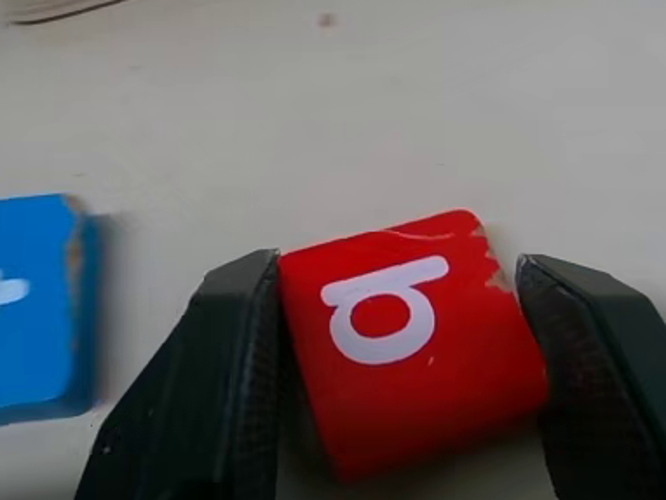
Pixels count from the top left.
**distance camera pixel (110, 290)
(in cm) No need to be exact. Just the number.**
10

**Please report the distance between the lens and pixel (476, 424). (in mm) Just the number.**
85

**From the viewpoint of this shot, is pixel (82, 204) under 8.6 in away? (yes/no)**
Yes.

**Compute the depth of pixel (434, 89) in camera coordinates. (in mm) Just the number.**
118

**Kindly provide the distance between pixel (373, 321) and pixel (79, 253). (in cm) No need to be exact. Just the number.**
4

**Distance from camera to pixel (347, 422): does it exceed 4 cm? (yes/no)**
Yes.

